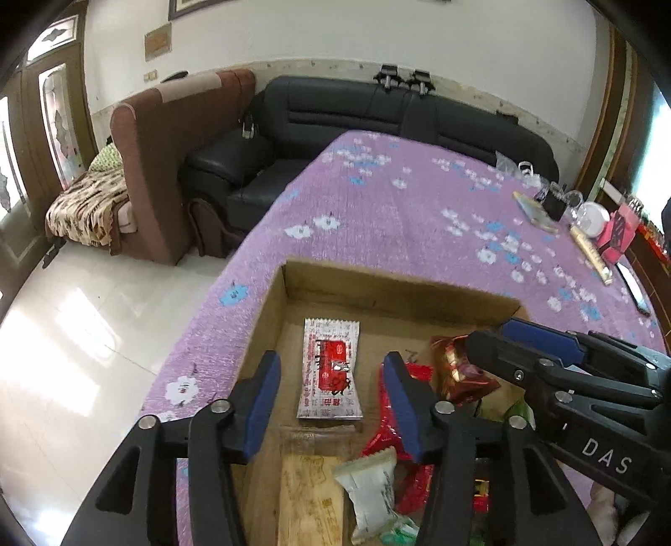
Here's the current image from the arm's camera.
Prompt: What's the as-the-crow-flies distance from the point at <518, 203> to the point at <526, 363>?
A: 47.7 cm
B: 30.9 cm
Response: A

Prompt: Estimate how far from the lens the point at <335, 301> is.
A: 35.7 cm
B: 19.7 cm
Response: B

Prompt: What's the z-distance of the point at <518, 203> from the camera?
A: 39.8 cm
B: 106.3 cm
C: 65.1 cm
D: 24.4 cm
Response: A

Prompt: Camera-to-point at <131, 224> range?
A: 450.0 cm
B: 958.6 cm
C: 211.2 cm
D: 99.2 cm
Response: D

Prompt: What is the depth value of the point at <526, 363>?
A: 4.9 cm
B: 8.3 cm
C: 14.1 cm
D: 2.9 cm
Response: B

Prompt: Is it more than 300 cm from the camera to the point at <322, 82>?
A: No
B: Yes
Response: A

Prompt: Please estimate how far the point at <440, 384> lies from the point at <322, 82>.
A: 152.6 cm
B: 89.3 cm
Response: A

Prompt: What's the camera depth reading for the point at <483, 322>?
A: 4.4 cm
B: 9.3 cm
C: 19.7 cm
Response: C

